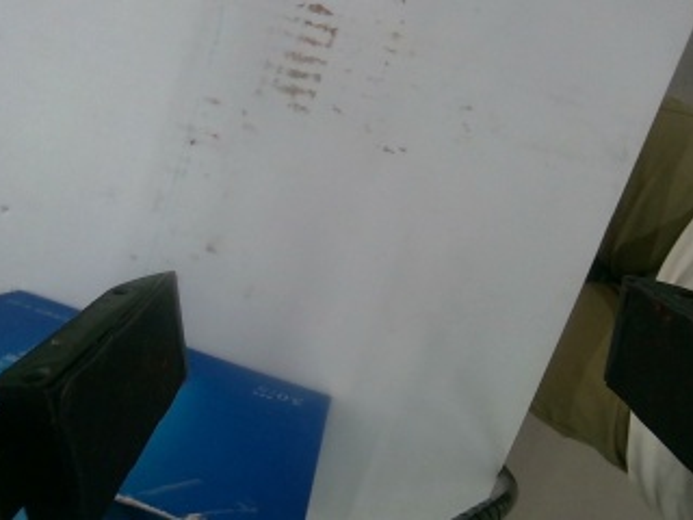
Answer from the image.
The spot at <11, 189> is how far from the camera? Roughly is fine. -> Roughly 344 mm
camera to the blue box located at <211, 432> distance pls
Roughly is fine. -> Roughly 248 mm
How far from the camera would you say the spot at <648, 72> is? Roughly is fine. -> Roughly 319 mm
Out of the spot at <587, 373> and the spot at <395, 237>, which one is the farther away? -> The spot at <587, 373>
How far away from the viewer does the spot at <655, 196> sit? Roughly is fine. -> Roughly 429 mm
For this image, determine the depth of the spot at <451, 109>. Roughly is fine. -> Roughly 326 mm
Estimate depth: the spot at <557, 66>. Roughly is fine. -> Roughly 321 mm
